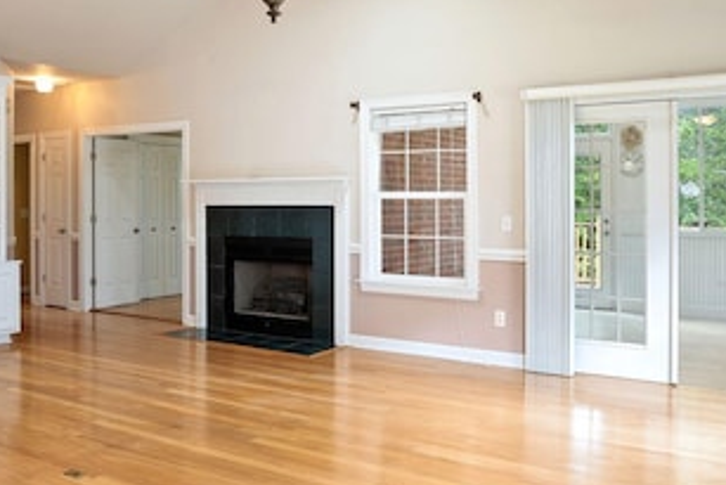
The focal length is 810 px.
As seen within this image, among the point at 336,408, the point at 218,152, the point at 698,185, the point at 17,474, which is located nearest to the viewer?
the point at 17,474

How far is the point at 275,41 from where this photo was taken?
730 cm

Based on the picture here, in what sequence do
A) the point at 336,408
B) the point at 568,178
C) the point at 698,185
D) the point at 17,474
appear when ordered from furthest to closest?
1. the point at 698,185
2. the point at 568,178
3. the point at 336,408
4. the point at 17,474

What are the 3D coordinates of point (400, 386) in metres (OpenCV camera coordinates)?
(0.24, 0.99, 5.70)

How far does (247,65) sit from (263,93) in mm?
343

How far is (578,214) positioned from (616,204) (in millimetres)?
259

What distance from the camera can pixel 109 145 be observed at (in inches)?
355

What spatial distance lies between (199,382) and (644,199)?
3.36m

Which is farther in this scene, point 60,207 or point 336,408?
point 60,207

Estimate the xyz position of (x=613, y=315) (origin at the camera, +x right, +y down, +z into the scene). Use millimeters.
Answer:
(1758, 517, 6176)

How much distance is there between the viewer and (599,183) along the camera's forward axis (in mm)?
6144

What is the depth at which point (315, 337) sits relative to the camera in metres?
7.21

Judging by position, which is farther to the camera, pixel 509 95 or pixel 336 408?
pixel 509 95

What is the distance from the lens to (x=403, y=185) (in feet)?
22.6

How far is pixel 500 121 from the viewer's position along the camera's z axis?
639 centimetres

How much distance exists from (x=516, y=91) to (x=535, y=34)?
433 millimetres

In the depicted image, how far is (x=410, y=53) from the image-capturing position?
669 cm

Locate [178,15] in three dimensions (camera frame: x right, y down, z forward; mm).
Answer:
(-1816, -2242, 7693)

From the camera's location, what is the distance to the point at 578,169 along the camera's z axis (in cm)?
619

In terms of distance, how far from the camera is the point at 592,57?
6065mm

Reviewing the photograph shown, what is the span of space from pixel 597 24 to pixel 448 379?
9.00 ft

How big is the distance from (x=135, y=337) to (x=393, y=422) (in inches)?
134

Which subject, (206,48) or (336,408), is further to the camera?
(206,48)
